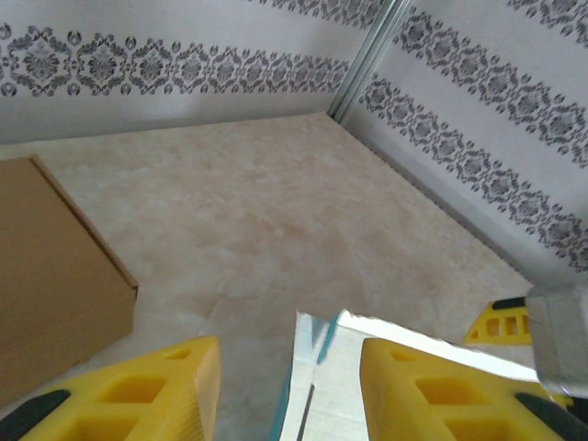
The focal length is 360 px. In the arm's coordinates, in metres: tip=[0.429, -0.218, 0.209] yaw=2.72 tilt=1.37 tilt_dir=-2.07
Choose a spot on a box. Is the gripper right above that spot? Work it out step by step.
Box: pixel (68, 293)
Going straight down, the gripper lands: below the picture
Gap right in the picture ≈ -0.094 m
Gap up in the picture ≈ 0.096 m
Picture right, in the arm's axes = (cos(yaw), sin(yaw)) = (cos(2.72), sin(2.72)) = (-0.912, 0.409)
Picture up, in the arm's axes = (-sin(yaw), cos(yaw)) = (-0.409, -0.912)
Move = gap right × picture right + gap up × picture up = -0.094 × (-0.912, 0.409) + 0.096 × (-0.409, -0.912) = (0.046, -0.126) m
New position = tip + move = (0.429, -0.218) + (0.046, -0.126) = (0.475, -0.344) m
Distance to move = √(0.046² + (-0.126)²) = 0.134 m
Lined up (within 0.02 m)? 0.134 ≥ 0.02, so no
